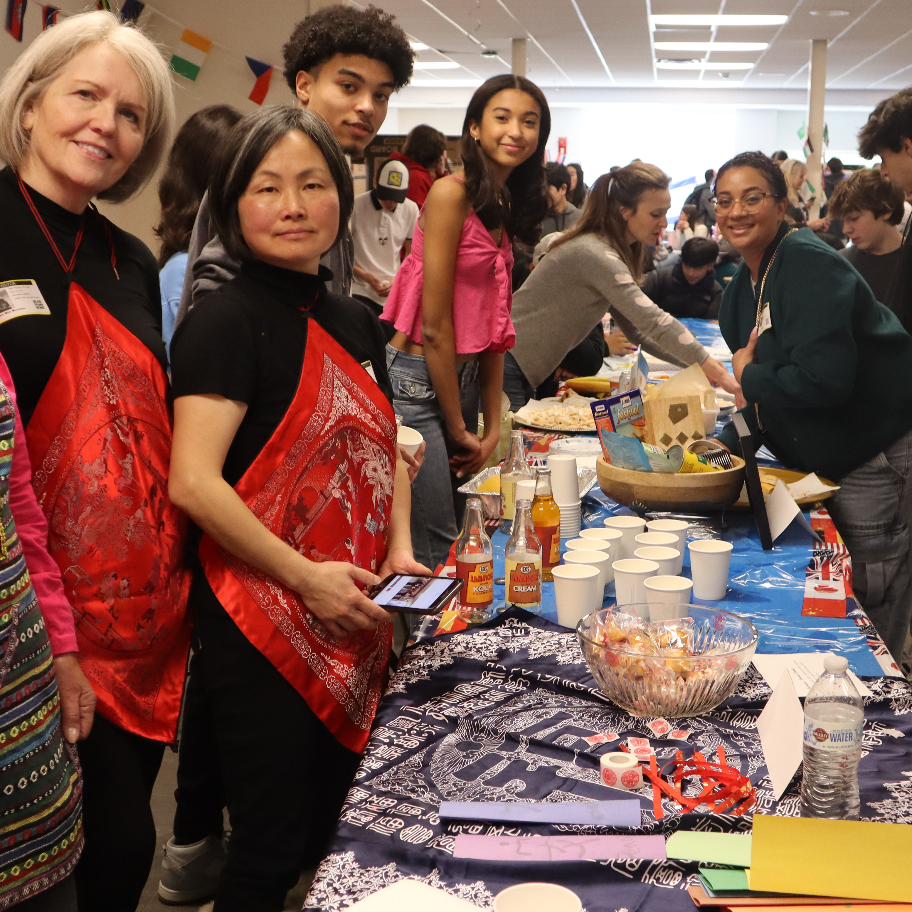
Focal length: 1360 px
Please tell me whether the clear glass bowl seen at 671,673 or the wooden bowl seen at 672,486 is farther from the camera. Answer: wooden bowl
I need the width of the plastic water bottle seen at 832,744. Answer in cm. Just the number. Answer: 7
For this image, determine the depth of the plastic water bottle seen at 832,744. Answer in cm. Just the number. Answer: 175
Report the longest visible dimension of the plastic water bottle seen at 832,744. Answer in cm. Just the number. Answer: 21
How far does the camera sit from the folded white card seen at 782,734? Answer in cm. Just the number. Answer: 186
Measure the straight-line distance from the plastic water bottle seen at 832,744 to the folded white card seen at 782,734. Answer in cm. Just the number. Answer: 12
